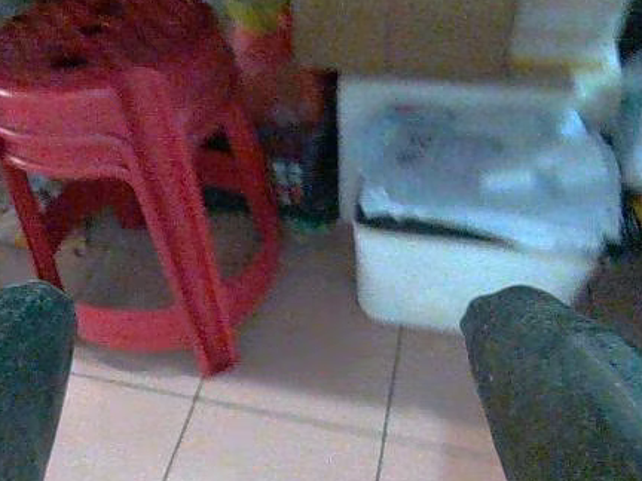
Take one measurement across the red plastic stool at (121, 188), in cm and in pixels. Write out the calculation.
Physical span ≈ 36.1 cm
Edge pixels: (22, 220), (257, 146)
Span in the image = √((257 - 22)² + (220 - 146)²) = 246 px
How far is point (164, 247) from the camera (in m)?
0.77
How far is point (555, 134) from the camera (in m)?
0.82
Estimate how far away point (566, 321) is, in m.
0.08
